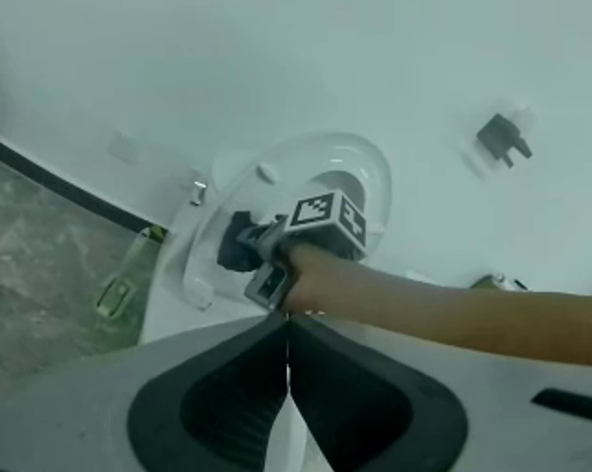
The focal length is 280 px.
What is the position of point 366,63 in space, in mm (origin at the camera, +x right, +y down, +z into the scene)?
(187, -429, 606)

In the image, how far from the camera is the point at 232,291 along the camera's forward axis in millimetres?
607

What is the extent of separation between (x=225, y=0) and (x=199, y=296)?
0.653 m

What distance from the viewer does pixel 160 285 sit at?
541mm

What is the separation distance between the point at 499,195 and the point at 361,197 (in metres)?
0.831

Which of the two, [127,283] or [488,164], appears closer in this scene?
[127,283]

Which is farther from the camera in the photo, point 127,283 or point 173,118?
point 127,283

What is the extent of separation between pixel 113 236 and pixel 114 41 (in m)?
0.666

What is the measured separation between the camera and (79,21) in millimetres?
442

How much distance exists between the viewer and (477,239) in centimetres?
115.6

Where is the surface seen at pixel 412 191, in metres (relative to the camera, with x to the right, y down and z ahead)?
(0.405, -0.142, 0.923)

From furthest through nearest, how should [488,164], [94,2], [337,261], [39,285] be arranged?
[488,164] > [39,285] > [94,2] > [337,261]

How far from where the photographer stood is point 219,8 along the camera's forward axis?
481mm

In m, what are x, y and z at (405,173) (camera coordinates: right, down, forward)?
(0.360, -0.195, 0.866)

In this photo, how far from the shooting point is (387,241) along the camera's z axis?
109.9 centimetres

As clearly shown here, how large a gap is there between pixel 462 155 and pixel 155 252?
1.137 meters

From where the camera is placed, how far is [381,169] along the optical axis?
1.669 feet

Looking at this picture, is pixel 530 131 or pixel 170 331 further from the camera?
pixel 530 131

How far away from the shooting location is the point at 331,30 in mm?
542

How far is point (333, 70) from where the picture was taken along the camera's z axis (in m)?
0.616

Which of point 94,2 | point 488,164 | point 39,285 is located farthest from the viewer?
point 488,164

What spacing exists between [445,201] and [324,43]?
71.6 centimetres

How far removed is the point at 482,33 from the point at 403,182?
51.3 centimetres
